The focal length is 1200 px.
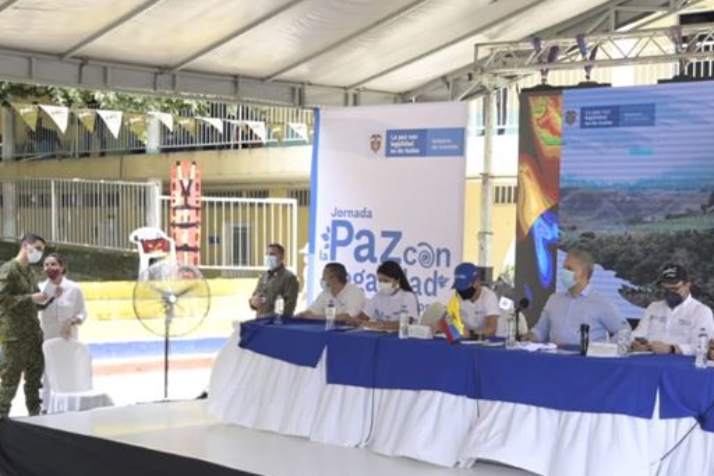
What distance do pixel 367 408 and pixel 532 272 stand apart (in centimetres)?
492

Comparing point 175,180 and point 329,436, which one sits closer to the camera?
point 329,436

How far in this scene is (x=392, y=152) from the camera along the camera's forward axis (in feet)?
36.5

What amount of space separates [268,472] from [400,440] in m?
0.89

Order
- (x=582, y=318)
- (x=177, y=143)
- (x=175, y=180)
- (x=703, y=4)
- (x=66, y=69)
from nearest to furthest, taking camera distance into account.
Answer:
(x=582, y=318), (x=66, y=69), (x=703, y=4), (x=175, y=180), (x=177, y=143)

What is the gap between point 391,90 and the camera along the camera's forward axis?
1228cm

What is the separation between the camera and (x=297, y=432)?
754 cm

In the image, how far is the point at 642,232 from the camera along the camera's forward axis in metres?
11.0

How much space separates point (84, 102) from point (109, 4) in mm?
8766

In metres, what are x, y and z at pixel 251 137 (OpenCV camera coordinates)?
(-1.87, -1.78, 21.55)

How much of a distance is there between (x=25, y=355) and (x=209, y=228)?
35.2 ft

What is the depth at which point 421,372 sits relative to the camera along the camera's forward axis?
6.85 meters

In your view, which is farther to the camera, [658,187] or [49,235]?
[49,235]

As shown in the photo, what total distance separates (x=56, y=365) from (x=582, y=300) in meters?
3.81

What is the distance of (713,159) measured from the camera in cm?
1054

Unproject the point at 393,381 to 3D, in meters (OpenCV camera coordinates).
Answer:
(0.22, 0.84, 6.98)

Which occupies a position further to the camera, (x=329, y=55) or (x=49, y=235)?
(x=49, y=235)

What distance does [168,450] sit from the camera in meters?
6.91

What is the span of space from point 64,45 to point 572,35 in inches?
190

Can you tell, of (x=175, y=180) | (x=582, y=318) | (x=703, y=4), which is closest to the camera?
(x=582, y=318)

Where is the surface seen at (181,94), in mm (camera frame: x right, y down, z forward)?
(-1548, -1269, 10794)

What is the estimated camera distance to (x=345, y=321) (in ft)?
26.4

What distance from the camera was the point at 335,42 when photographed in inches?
418
